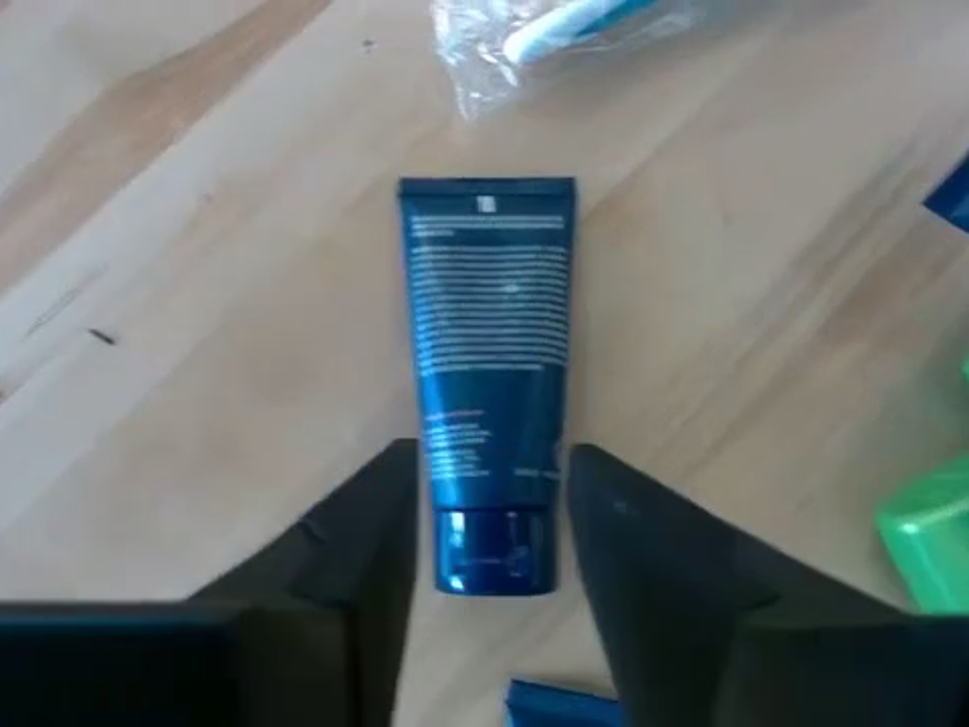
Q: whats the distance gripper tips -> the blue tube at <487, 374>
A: 0.037 m
